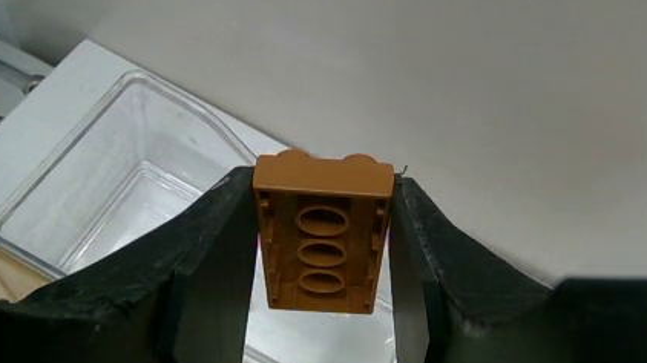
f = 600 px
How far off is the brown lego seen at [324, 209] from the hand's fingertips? 0.5 cm
